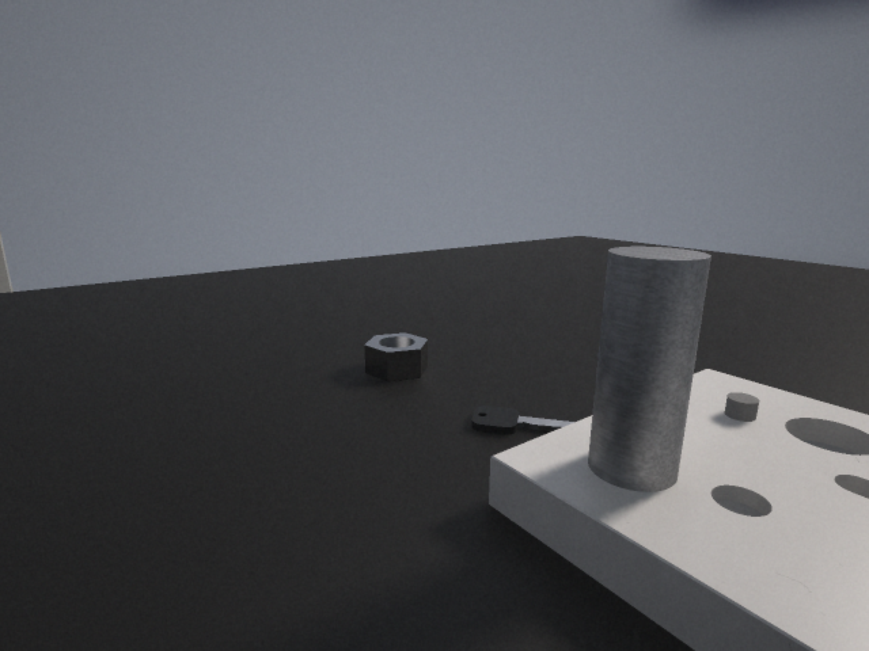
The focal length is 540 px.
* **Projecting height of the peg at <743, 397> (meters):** 0.008
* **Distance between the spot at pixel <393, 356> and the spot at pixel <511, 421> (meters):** 0.080
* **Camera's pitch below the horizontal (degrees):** 16
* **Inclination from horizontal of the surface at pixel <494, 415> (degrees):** 0
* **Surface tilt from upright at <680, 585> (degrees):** 0
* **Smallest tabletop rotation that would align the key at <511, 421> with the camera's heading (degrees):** 76
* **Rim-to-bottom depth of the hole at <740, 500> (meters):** 0.005
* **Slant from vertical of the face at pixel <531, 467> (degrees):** 90
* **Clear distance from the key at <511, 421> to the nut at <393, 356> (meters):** 0.053
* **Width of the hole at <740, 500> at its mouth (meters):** 0.016
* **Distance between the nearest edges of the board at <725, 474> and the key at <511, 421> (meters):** 0.011
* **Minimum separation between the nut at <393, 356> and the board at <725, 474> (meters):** 0.109
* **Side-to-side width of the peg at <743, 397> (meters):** 0.011
